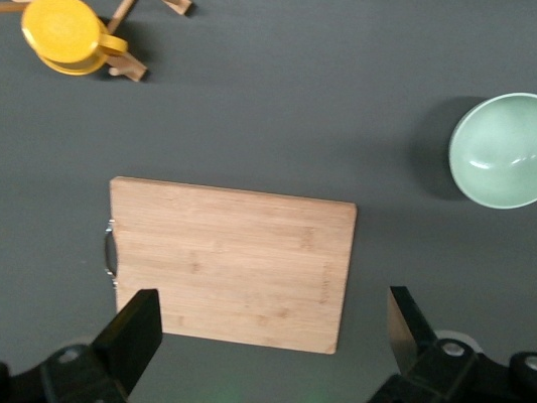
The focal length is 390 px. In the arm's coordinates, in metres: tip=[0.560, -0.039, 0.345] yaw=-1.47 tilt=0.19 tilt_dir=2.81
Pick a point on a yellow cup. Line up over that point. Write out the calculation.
Yellow cup: at (70, 39)
Where the gripper would land: (312, 144)
Offset right in the picture ≈ -0.236 m
Offset up in the picture ≈ 0.130 m
Picture right, in the arm's axes = (cos(yaw), sin(yaw)) = (cos(-1.47), sin(-1.47)) = (0.101, -0.995)
Picture up, in the arm's axes = (-sin(yaw), cos(yaw)) = (0.995, 0.101)
Move = offset right × picture right + offset up × picture up = -0.236 × (0.101, -0.995) + 0.130 × (0.995, 0.101) = (0.106, 0.248) m
New position = tip + move = (0.560, -0.039) + (0.106, 0.248) = (0.666, 0.209) m
Length of the move = √(0.106² + 0.248²) = 0.270 m
Lined up before moving (within 0.02 m)? 0.270 ≥ 0.02, so no
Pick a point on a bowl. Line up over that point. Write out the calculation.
Bowl: at (513, 143)
Where the gripper would land: (312, 144)
Offset right in the picture ≈ 0.246 m
Offset up in the picture ≈ 0.001 m
Picture right, in the arm's axes = (cos(yaw), sin(yaw)) = (cos(-1.47), sin(-1.47)) = (0.101, -0.995)
Picture up, in the arm's axes = (-sin(yaw), cos(yaw)) = (0.995, 0.101)
Move = offset right × picture right + offset up × picture up = 0.246 × (0.101, -0.995) + 0.001 × (0.995, 0.101) = (0.026, -0.245) m
New position = tip + move = (0.560, -0.039) + (0.026, -0.245) = (0.586, -0.284) m
Length of the move = √(0.026² + (-0.245)²) = 0.246 m
Lined up before moving (within 0.02 m)? 0.246 ≥ 0.02, so no
